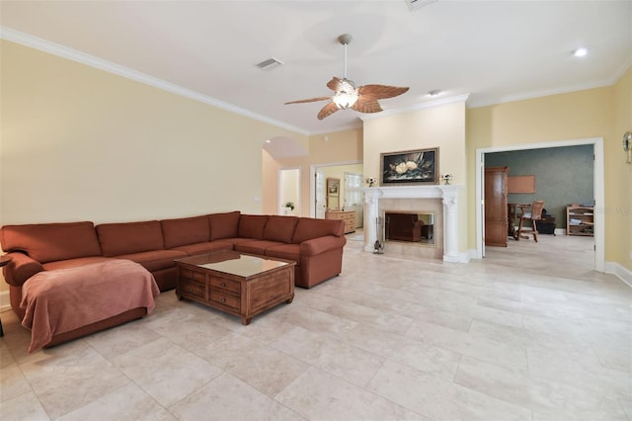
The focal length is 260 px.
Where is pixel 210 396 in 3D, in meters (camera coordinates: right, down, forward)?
(-0.64, 1.13, 1.60)

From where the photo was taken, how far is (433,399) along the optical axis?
1.58 meters

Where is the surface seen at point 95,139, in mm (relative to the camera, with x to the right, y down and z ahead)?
(-2979, -953, 3570)

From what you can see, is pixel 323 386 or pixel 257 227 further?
pixel 257 227

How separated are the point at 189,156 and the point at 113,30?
2.02 metres

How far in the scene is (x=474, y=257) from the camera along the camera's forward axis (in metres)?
5.30

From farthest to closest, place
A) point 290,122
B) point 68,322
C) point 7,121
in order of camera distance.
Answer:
point 290,122 > point 7,121 > point 68,322

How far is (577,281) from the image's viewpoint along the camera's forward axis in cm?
382

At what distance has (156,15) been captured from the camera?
8.73 feet

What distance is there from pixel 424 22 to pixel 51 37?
4.16 metres

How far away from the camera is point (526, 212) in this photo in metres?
9.33

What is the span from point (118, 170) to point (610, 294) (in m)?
6.68

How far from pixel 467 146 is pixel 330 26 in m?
3.85

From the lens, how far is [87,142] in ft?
11.5

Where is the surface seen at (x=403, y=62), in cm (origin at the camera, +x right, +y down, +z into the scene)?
(119, -201, 359)

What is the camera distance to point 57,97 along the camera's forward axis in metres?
3.25

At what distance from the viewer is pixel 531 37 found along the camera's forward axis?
3.03 metres

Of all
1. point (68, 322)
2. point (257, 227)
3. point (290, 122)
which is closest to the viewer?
point (68, 322)

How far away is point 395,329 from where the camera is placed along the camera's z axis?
7.97 ft

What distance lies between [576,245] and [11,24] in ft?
36.2

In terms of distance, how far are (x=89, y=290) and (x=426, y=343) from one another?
2871 mm

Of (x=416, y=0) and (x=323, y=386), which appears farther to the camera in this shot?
(x=416, y=0)
